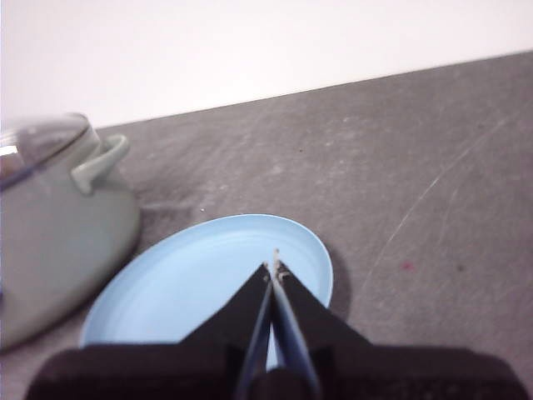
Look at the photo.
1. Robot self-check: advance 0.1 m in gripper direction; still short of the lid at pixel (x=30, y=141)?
Yes.
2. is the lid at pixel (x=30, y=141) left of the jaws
Yes.
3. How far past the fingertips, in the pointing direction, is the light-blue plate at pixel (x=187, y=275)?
18.4 cm.
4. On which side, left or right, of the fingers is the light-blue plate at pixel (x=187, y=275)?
Left.
